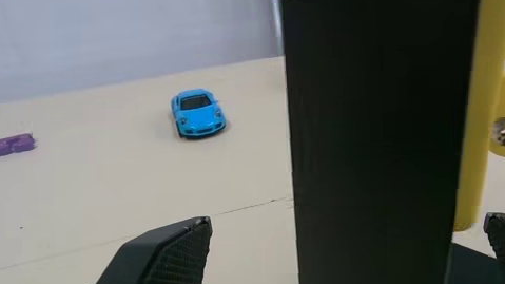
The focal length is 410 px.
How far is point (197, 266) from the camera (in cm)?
9.3
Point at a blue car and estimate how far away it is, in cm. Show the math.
Pixel: (196, 109)
Opposite edges: (174, 119), (220, 106)
Apparent span = √((220 - 174)² + (119 - 106)²) = 48 px
Actual span ≈ 4.5 cm
Depth = focal length · actual span / apparent span = 410 · 4.5 / 48 = 38.4 cm
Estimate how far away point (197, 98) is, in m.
0.415
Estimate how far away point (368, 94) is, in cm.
9.5
